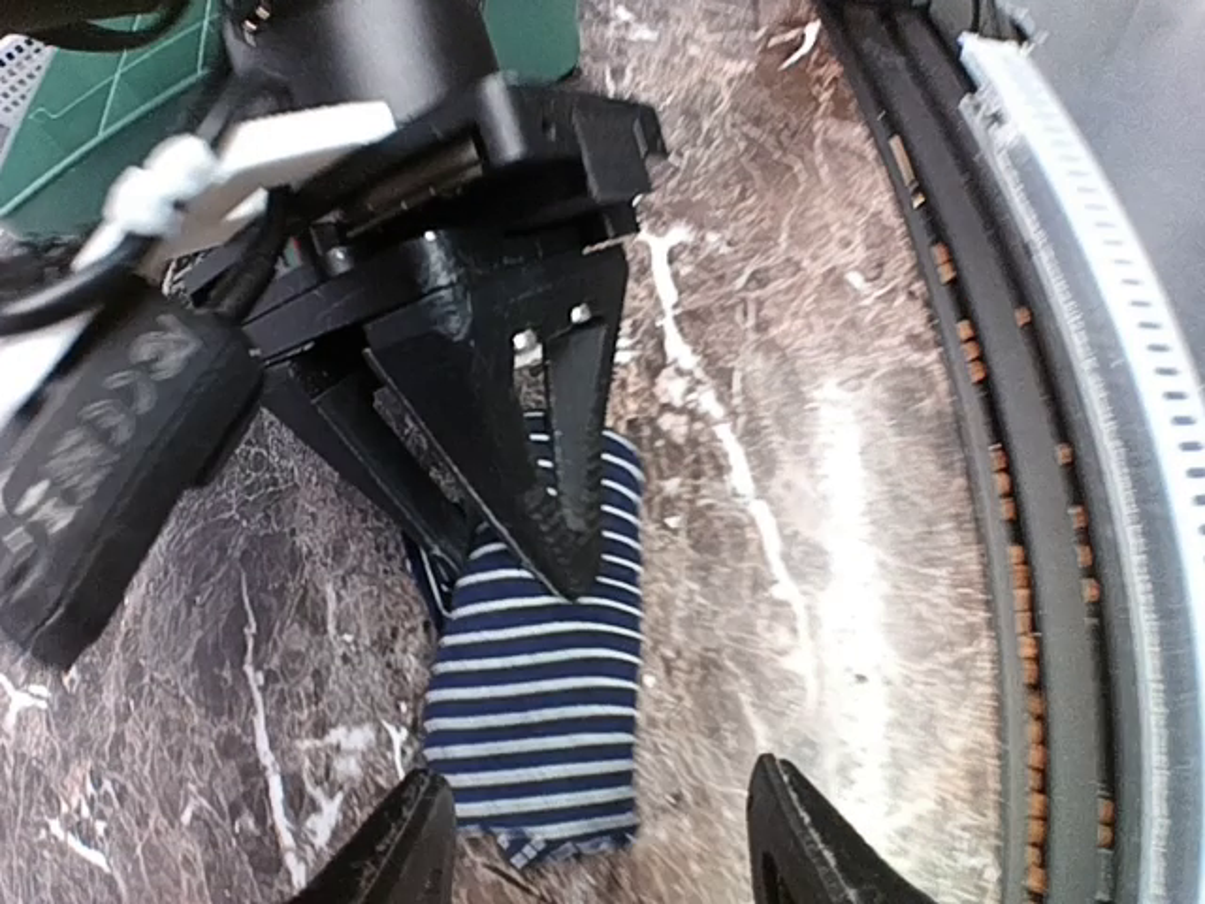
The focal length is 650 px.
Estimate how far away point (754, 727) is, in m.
0.164
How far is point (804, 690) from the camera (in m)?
0.167
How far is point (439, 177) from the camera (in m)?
0.095
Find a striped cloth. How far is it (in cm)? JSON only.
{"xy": [530, 716], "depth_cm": 13.1}
